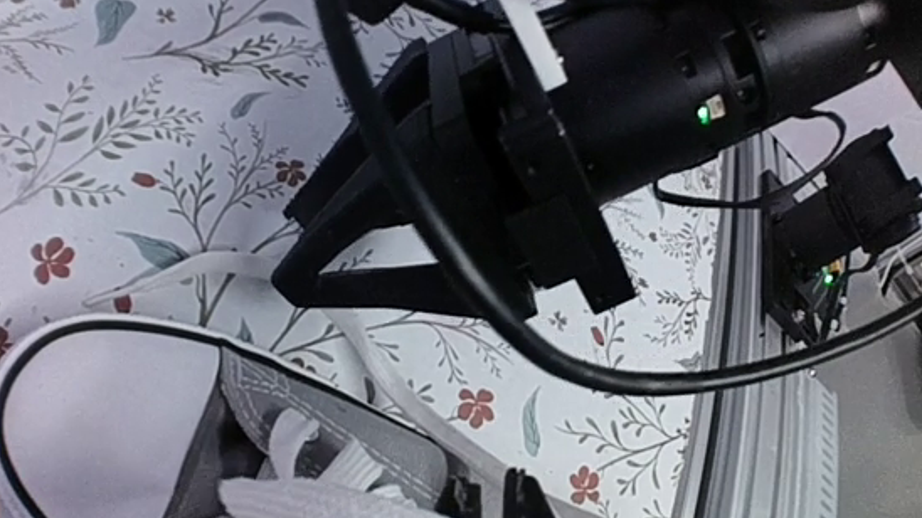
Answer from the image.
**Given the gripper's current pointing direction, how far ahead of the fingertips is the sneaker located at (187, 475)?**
1.2 cm

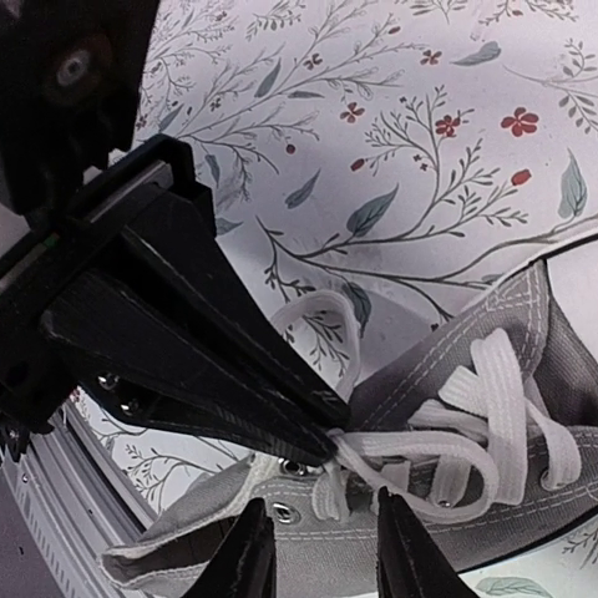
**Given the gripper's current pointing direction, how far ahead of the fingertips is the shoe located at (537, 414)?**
0.8 cm

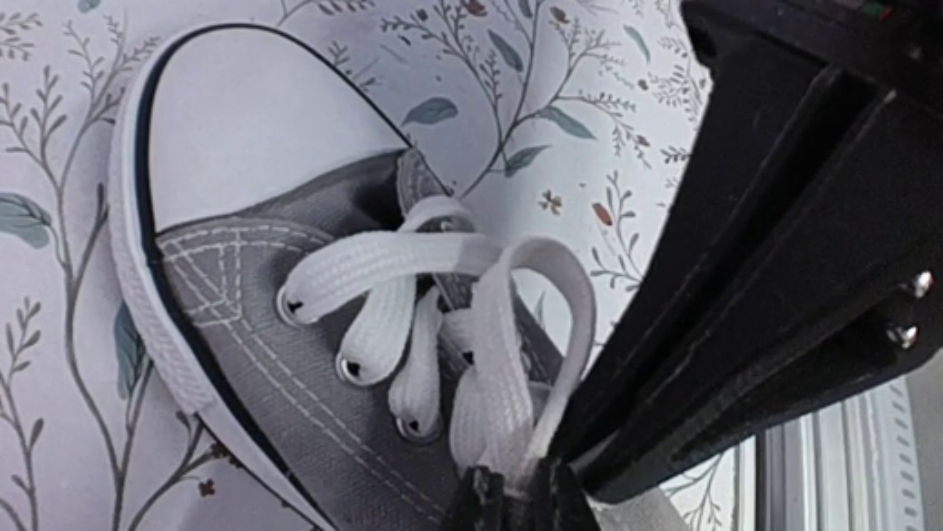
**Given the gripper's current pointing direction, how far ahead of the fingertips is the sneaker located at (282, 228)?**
3.5 cm

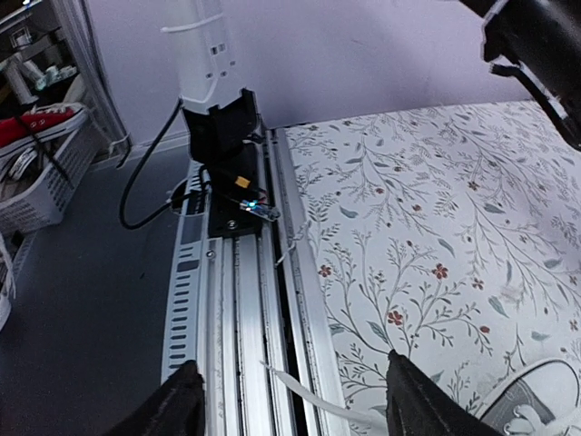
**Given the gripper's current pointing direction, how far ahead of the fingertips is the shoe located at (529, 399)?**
2.2 cm

